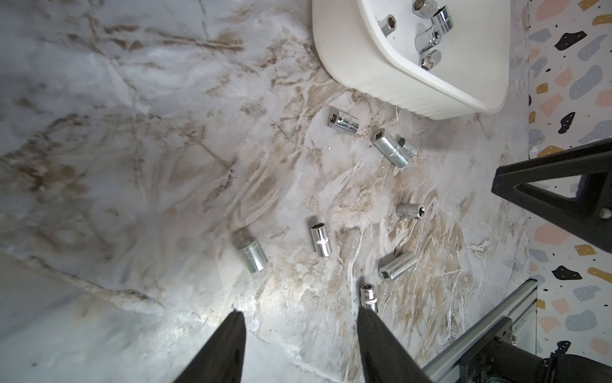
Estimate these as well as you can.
the surface at (538, 309) depth estimate: 54.9 centimeters
the surface at (558, 89)–the surface at (538, 309) distance: 50.5 centimeters
direct distance the surface at (459, 237)–the surface at (120, 356): 40.6 centimeters
the surface at (120, 356) vs the surface at (459, 237) closest: the surface at (120, 356)
measured depth of the surface at (474, 177): 35.5 centimeters
